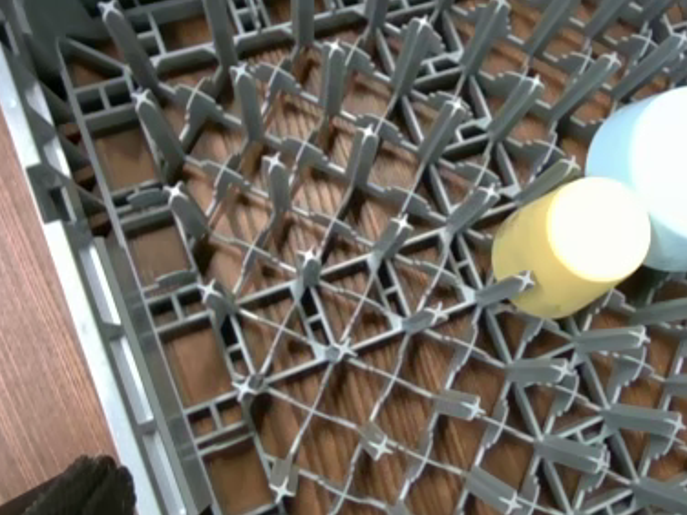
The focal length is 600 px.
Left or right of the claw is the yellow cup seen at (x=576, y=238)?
right
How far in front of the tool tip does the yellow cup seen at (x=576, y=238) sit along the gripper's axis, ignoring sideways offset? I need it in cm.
roughly 21.6 cm
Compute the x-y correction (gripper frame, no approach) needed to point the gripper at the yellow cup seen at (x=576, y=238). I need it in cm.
right by 8.2 cm, down by 4.4 cm
